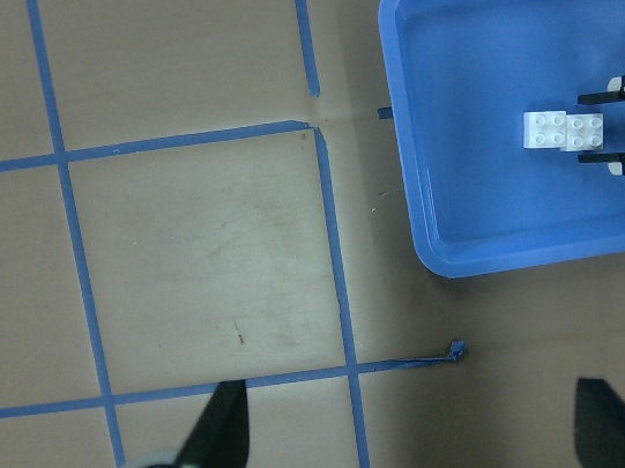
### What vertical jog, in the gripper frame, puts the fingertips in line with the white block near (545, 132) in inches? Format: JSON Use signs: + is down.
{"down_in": -3.0}

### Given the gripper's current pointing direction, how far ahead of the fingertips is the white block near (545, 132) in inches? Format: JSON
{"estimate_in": 12.8}

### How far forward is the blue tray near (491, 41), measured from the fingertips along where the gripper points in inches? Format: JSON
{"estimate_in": 13.6}

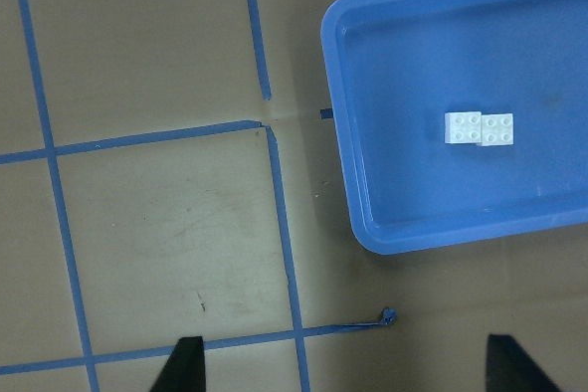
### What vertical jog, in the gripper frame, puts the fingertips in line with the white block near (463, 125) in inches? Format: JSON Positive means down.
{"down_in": -2.8}

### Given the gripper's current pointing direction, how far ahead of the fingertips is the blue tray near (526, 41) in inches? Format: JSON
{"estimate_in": 13.8}

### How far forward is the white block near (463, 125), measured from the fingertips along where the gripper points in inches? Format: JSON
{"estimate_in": 12.9}

